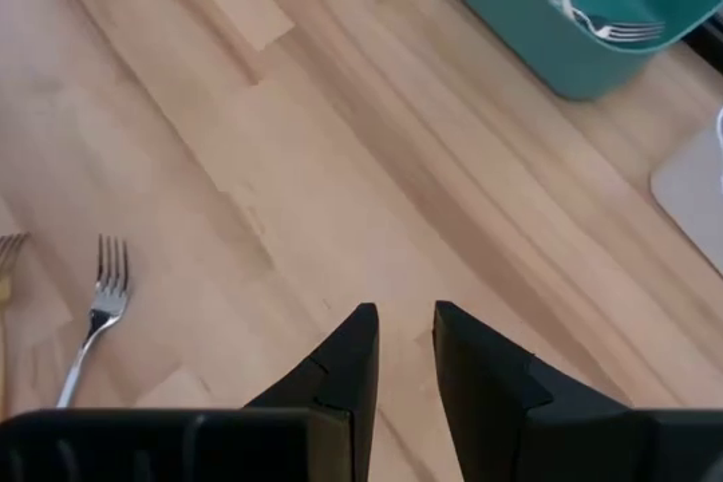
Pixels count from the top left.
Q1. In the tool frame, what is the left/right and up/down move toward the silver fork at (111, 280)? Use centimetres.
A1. 20.1 cm to the left / 8.2 cm down.

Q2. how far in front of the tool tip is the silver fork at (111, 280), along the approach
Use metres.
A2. Approx. 0.192 m.

